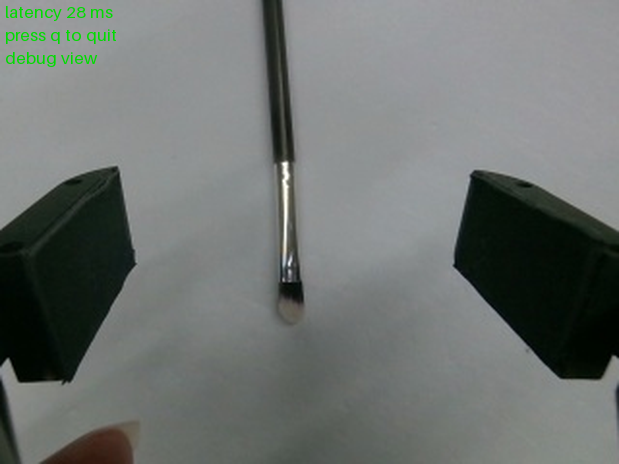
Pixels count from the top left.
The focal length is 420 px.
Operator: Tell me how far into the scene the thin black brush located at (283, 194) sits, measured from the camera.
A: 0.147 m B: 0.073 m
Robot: A: 0.147 m
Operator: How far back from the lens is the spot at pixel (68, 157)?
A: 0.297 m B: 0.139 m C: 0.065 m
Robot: B: 0.139 m
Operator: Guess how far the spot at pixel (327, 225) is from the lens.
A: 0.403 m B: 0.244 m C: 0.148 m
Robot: C: 0.148 m
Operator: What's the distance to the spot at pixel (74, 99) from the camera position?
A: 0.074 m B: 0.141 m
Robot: B: 0.141 m
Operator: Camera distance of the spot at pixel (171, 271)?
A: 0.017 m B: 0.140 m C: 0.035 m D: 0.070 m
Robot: B: 0.140 m
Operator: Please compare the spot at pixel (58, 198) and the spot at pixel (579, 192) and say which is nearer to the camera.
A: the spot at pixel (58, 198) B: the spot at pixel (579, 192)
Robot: A: the spot at pixel (58, 198)
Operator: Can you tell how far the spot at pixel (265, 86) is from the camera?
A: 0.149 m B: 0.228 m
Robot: A: 0.149 m
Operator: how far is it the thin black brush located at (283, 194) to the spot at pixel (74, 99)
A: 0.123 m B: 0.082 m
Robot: B: 0.082 m
